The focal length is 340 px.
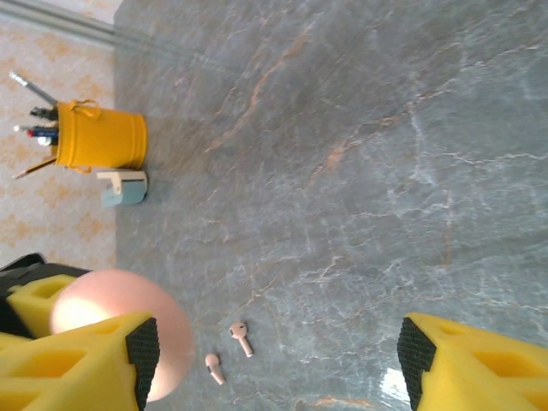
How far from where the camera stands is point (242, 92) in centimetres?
32.2

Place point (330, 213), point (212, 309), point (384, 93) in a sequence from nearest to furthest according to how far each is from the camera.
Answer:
point (384, 93) → point (330, 213) → point (212, 309)

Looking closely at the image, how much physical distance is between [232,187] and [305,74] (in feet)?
0.432

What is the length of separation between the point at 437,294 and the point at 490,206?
0.180 feet

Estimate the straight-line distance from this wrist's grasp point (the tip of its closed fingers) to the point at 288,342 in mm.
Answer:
199

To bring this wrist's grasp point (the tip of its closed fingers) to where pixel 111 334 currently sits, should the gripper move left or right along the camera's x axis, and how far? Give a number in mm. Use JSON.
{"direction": "left", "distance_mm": 39}

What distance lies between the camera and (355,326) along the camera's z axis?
22.5 centimetres

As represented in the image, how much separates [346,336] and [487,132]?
0.507 feet

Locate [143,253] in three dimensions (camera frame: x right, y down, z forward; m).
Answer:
(-0.213, 0.081, 0.530)

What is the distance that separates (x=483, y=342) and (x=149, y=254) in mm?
502

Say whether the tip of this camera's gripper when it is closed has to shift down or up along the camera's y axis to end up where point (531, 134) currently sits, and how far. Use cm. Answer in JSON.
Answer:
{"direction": "up", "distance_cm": 6.6}

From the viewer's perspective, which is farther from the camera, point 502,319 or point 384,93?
point 384,93

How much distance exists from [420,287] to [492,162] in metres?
0.078

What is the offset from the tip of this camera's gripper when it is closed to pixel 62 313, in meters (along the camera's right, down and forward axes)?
(-0.067, -0.001, 0.009)

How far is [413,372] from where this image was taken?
0.277 feet

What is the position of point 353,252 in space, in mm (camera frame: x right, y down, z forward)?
(51, 34, 227)

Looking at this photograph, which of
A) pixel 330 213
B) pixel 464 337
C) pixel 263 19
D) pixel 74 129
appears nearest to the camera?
pixel 464 337

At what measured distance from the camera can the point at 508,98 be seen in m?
0.158

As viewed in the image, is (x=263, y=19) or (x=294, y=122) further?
(x=263, y=19)

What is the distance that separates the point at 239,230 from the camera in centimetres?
32.9

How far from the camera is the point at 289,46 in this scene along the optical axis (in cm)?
27.2

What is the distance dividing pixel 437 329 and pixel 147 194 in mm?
499

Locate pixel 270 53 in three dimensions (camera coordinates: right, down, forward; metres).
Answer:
(-0.006, -0.130, 0.291)

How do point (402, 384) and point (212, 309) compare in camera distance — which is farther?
point (212, 309)

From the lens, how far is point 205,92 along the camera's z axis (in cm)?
37.8

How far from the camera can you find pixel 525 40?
0.153 metres

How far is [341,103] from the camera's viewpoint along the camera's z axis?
23.4 cm
